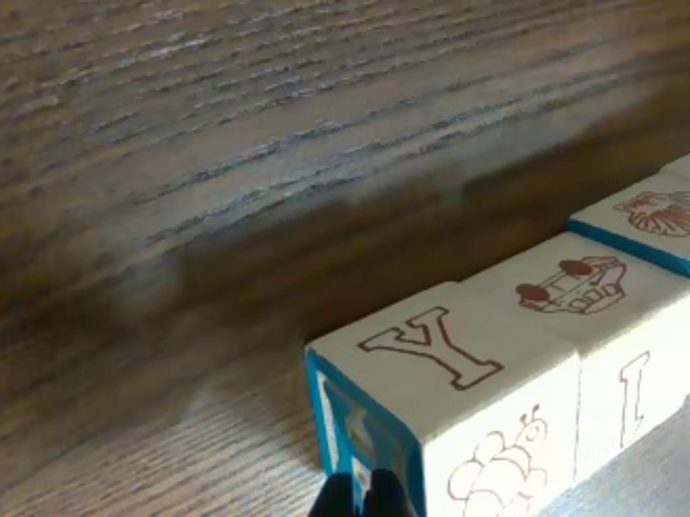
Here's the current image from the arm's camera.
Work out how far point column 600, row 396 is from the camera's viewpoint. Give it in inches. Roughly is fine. 4 in.
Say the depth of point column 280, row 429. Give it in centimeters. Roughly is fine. 11 cm.
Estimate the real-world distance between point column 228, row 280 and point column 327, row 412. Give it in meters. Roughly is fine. 0.03 m.
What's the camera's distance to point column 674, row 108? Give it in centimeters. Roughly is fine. 14 cm.
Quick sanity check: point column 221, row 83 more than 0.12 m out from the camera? No.
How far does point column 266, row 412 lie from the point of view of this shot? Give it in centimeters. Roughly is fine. 11 cm.
